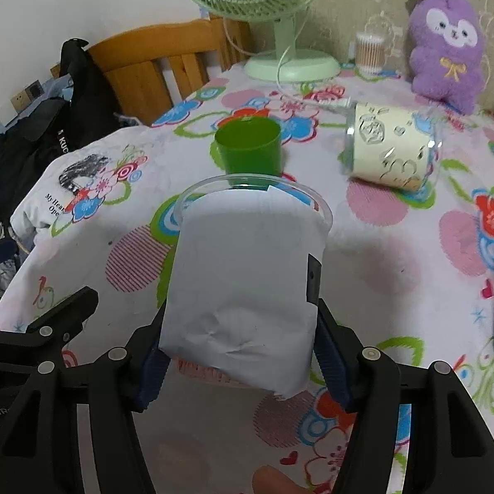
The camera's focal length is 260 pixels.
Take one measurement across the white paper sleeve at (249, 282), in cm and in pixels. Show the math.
Real span ≈ 4.9 cm
Edges: (172, 271), (306, 291)
Span in the image = √((306 - 172)² + (291 - 271)²) = 135 px
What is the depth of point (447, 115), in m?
0.258
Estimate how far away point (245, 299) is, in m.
0.081
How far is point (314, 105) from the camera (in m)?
0.286
